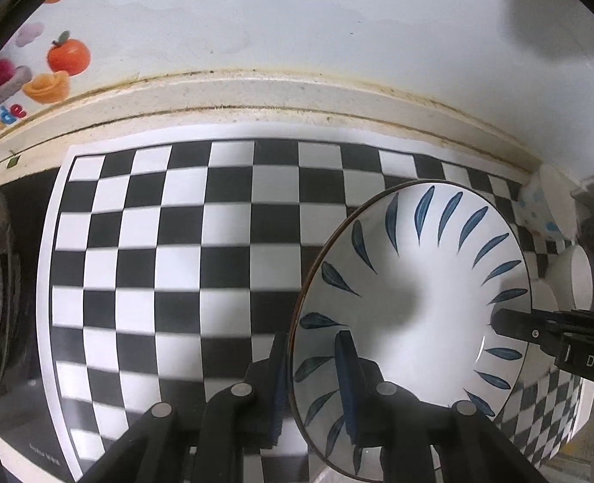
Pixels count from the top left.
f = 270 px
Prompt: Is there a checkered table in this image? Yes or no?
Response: Yes.

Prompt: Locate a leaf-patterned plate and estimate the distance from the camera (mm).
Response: (413, 304), 153 mm

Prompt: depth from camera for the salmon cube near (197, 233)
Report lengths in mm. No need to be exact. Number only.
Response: Not visible.

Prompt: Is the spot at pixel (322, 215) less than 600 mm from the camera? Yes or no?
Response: Yes.

